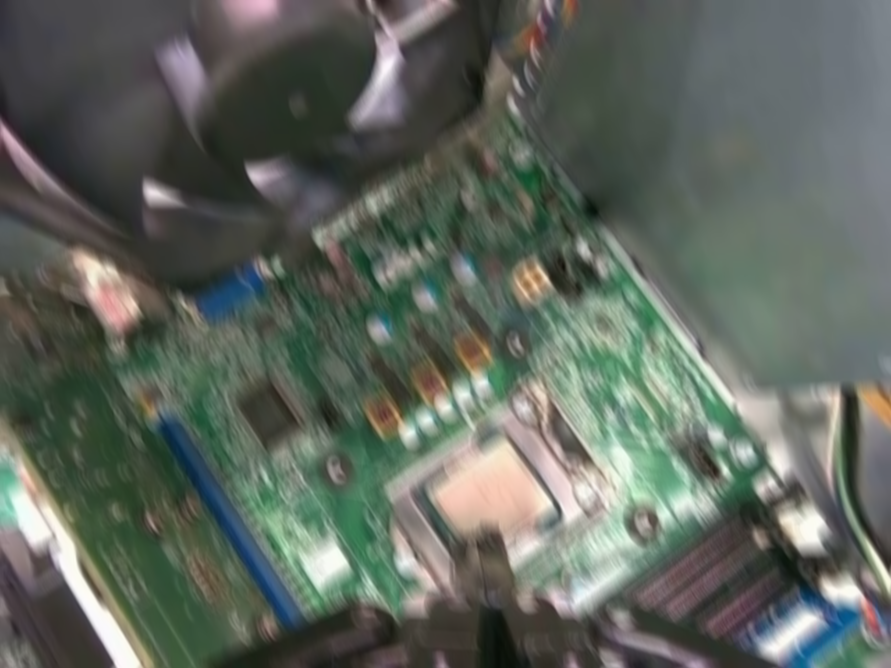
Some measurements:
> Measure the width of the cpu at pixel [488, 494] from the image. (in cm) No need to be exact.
3 centimeters
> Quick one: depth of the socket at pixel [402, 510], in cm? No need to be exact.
18 centimeters
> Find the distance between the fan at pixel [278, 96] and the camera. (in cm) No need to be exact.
10 centimeters
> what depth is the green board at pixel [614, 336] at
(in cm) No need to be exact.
20 centimeters
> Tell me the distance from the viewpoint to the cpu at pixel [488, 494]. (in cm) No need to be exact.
18 centimeters
